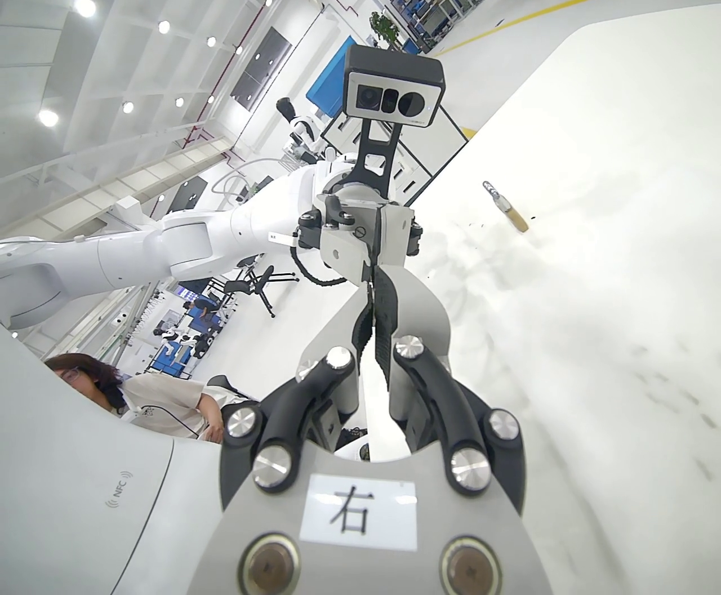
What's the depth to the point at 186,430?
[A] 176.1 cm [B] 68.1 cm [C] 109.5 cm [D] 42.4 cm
[C] 109.5 cm
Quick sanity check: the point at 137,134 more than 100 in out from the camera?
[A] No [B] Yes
[B] Yes
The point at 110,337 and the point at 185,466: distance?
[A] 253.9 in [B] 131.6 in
[A] 253.9 in
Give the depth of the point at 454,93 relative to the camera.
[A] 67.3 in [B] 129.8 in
[B] 129.8 in
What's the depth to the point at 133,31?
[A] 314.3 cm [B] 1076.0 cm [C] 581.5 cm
[A] 314.3 cm
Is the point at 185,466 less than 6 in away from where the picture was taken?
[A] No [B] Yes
[A] No
